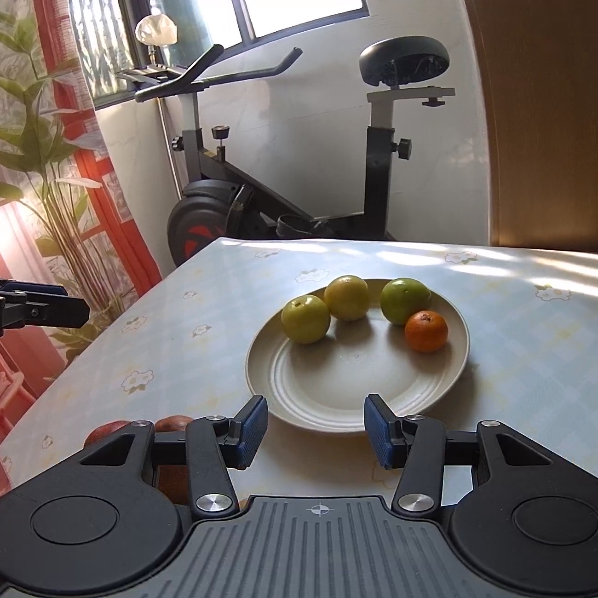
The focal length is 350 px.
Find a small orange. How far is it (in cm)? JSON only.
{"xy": [426, 330], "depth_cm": 28.3}
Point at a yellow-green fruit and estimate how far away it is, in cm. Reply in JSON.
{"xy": [347, 297], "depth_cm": 33.5}
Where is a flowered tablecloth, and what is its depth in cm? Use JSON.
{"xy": [562, 368], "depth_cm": 24.3}
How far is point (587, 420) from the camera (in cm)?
19.7
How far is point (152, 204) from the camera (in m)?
1.203
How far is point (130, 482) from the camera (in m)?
0.058
